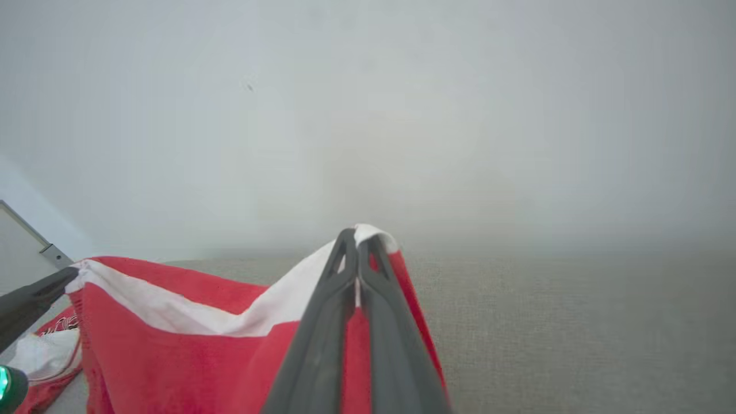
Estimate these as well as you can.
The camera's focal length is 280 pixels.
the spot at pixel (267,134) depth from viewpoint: 46.9 cm
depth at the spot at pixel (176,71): 44.4 cm
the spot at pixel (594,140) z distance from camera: 33.7 cm
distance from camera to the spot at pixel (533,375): 22.4 cm
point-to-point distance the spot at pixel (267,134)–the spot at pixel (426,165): 26.9 cm
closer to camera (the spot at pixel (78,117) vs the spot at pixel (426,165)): the spot at pixel (426,165)
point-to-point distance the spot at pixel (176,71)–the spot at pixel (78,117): 33.8 cm
